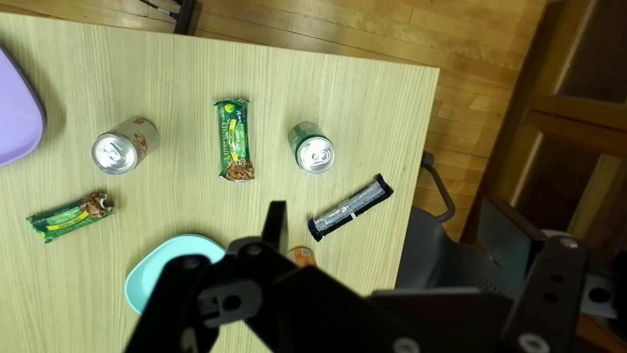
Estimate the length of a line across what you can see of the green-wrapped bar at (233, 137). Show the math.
Physical size ≈ 12.7 cm
Opposite edges: (231, 99), (237, 180)
Size in pixels = √((237 - 231)² + (180 - 99)²) = 81 px
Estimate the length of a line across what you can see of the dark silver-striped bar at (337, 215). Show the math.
Physical size ≈ 15.9 cm
Opposite edges: (311, 233), (386, 183)
Size in pixels = √((386 - 311)² + (233 - 183)²) = 90 px
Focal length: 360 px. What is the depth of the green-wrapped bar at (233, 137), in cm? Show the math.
Depth = focal length · physical size / size in pixels = 360 · 12.7 / 81 = 56.4 cm
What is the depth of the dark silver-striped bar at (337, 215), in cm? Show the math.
Depth = focal length · physical size / size in pixels = 360 · 15.9 / 90 = 63.6 cm
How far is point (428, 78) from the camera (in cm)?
58.0
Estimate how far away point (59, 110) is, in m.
0.520
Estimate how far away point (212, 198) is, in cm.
60.0
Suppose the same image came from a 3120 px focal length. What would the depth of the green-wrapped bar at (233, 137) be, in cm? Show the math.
Depth = focal length · physical size / size in pixels = 3120 · 12.7 / 81 = 489.2 cm
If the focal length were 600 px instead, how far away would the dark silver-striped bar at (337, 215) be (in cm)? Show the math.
Depth = focal length · physical size / size in pixels = 600 · 15.9 / 90 = 106.0 cm
